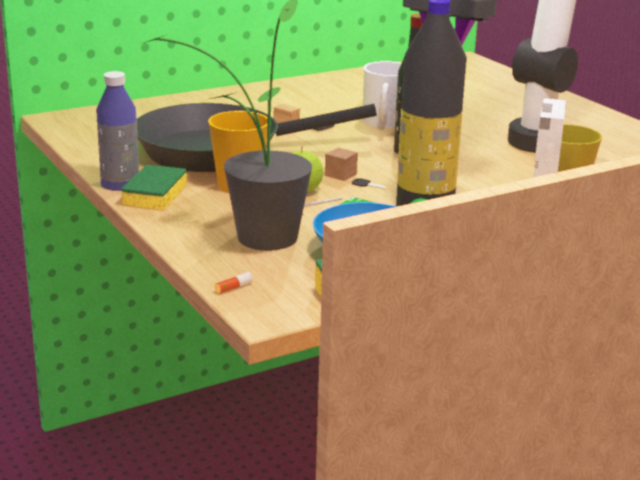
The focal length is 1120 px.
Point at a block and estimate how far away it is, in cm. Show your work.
Location: (341, 164)
Endpoints: (325, 163), (357, 164)
Size in the image = √((357 − 325)² + (164 − 163)²) = 32 px
Physical size ≈ 5.1 cm
Depth = focal length × physical size ÷ size in the image = 1120 × 5.1 ÷ 32 = 178.5 cm
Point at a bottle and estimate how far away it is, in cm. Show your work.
Location: (116, 134)
Endpoints: (114, 72), (120, 190)
Size in the image = √((120 − 114)² + (190 − 72)²) = 118 px
Physical size ≈ 17.9 cm
Depth = focal length × physical size ÷ size in the image = 1120 × 17.9 ÷ 118 = 169.9 cm
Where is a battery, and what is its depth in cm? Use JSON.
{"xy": [233, 282], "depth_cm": 141.3}
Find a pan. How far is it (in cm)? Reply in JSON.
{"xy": [196, 135], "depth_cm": 192.3}
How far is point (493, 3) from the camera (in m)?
1.593
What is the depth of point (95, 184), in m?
1.723
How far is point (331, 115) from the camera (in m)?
1.866
